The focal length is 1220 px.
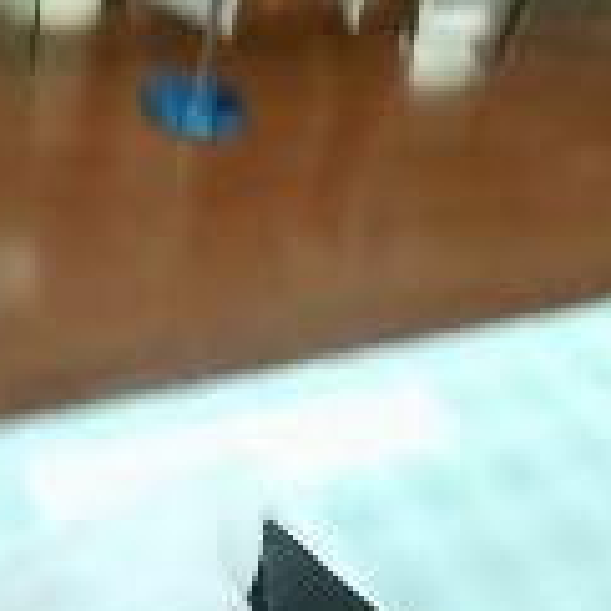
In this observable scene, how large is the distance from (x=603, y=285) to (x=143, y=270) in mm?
956

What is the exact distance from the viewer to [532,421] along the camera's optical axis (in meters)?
1.004

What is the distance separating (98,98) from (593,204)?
43.63 inches

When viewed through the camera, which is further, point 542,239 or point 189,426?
point 542,239

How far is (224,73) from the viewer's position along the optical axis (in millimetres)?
2781

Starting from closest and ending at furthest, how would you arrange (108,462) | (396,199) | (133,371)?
(108,462), (133,371), (396,199)

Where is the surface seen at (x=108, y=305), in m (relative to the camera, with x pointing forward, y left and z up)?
(2.069, 0.337, 0.000)

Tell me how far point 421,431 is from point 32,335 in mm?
1140

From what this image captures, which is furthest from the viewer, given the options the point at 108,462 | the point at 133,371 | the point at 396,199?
the point at 396,199

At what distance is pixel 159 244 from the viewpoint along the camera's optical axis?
2230 millimetres

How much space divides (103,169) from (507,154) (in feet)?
3.189

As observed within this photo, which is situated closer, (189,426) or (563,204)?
(189,426)

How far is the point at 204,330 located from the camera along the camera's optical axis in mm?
2080

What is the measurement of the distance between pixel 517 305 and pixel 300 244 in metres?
0.437

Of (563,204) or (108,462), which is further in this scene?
(563,204)

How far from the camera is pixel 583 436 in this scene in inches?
39.57

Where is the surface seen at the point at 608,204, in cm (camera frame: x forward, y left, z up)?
(275.5, -67.6, 22.5)

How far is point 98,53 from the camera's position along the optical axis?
2.699m

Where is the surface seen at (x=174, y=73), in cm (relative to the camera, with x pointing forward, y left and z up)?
(271.3, 29.1, 51.4)

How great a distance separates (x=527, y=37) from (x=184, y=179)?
1.333m

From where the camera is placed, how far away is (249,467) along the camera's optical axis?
887 millimetres

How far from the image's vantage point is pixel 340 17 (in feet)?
10.346

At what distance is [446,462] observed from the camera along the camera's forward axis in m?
0.942
